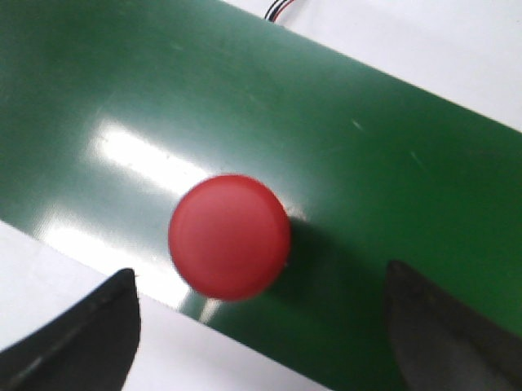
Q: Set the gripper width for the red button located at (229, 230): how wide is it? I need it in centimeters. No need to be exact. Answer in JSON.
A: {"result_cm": 3}
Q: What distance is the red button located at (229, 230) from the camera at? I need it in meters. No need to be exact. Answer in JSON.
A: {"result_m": 0.10}
